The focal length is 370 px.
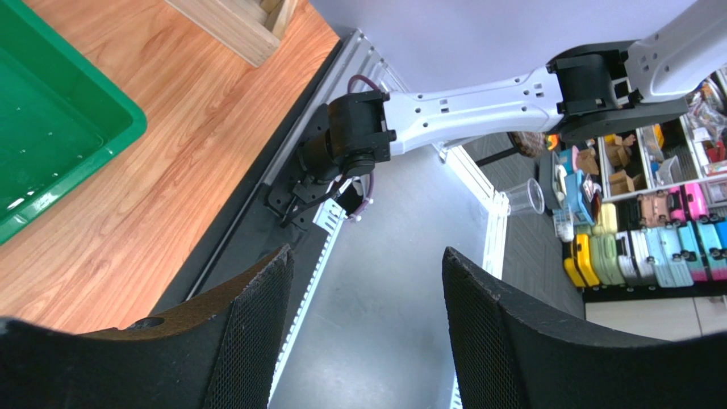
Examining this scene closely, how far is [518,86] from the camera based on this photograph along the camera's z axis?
1.313 ft

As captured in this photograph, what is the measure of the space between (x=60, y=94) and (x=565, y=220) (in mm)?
3997

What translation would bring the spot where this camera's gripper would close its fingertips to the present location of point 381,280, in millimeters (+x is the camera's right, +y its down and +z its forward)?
(21, 93, 423)

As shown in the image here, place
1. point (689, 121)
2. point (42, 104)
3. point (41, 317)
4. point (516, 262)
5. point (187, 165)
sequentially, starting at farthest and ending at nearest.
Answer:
1. point (689, 121)
2. point (516, 262)
3. point (187, 165)
4. point (42, 104)
5. point (41, 317)

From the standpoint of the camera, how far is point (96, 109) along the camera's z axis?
1.062ft

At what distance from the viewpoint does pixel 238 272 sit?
411 mm

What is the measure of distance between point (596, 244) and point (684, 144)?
1.378 m

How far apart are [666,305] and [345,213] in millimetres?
3939

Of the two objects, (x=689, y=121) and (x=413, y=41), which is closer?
(x=413, y=41)

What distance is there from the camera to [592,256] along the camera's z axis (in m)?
3.543

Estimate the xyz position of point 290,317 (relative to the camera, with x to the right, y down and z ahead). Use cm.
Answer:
(-9.4, 13.2, 44.4)

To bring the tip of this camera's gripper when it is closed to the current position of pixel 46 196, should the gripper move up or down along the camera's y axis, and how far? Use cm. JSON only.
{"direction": "up", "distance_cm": 2.7}

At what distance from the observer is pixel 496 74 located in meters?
0.666

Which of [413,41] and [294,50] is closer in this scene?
[294,50]

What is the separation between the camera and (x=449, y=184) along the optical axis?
0.785 metres

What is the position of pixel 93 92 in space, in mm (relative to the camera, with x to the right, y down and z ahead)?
(-232, -98, 308)

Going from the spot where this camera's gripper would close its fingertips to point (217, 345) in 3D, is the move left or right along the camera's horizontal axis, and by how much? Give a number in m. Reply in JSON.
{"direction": "left", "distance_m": 0.031}

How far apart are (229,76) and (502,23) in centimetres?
43.6

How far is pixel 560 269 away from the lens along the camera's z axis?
3.532 meters

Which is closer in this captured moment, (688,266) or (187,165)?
(187,165)

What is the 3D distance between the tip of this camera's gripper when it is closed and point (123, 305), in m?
0.293

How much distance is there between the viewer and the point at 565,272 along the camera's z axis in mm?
3636

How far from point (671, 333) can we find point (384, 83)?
3797mm

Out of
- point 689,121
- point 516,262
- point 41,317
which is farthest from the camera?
point 689,121

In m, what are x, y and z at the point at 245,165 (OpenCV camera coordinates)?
(-0.151, -0.052, 0.451)

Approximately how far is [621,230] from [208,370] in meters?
4.347

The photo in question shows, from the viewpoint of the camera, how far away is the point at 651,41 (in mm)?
354
